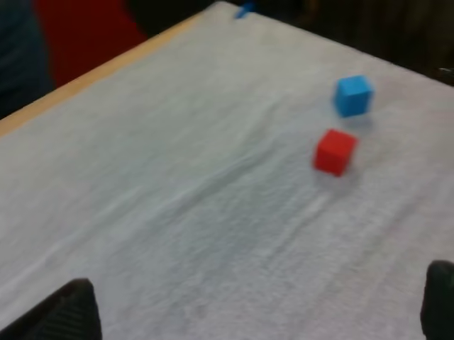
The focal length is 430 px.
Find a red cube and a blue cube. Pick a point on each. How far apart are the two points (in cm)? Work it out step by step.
Red cube: pixel (336, 145), depth ≈ 52.3 cm
Blue cube: pixel (355, 91), depth ≈ 58.8 cm
Gap in the image plane ≈ 8.8 cm
Depth gap = 58.8 - 52.3 = 6.5 cm
Distance = √(gap in the image plane² + depth gap²) = √(8.8² + 6.5²) = 10.9 cm
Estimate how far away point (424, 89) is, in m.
0.64
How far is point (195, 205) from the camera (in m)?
0.52
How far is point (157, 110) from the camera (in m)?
0.64
